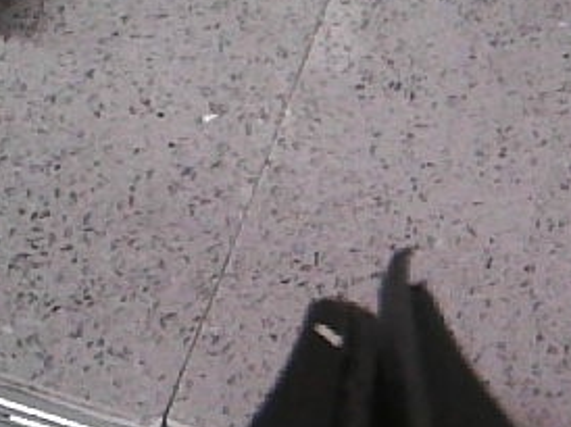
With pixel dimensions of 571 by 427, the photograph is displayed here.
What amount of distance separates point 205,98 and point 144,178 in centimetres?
3.0

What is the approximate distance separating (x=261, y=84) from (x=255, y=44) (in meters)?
0.014

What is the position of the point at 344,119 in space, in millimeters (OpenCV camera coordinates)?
(17, -28, 302)

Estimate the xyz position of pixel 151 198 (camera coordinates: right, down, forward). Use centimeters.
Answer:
(-3.8, -0.4, 29.6)

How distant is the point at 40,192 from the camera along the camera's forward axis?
298 mm

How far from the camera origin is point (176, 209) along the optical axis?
0.294 meters

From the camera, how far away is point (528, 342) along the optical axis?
0.907 feet

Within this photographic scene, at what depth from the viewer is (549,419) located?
10.60 inches

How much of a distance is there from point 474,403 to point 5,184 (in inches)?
9.12

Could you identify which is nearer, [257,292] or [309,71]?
[257,292]

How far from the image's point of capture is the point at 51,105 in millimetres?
307

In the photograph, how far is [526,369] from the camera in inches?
10.79

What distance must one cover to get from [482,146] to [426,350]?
0.205 meters

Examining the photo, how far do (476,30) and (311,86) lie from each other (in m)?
0.055

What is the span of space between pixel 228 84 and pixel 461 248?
3.34 inches

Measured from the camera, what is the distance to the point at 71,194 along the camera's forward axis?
297 mm

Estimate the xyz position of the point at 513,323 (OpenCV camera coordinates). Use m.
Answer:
(0.061, 0.030, 0.278)

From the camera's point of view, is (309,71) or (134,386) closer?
(134,386)

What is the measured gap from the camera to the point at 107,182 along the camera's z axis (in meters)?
0.298

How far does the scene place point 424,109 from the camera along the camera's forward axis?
0.302 m
